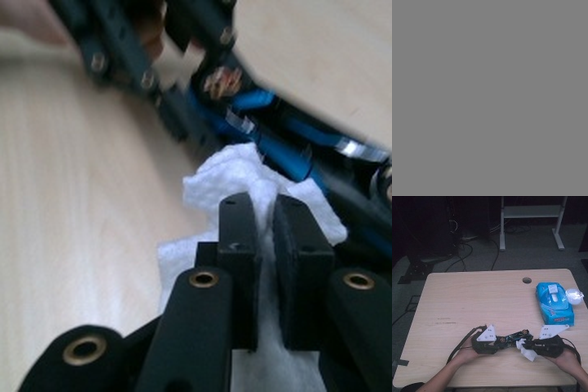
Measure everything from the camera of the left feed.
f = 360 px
Relative to the camera, the surface at column 18, row 135 sits at a depth of 239 millimeters.
The camera is separated from the surface at column 311, row 43 by 269 millimeters.
The depth of the tissue at column 225, row 175 is 112 millimeters.
The range from the camera to the surface at column 116, row 173 is 209 millimeters.
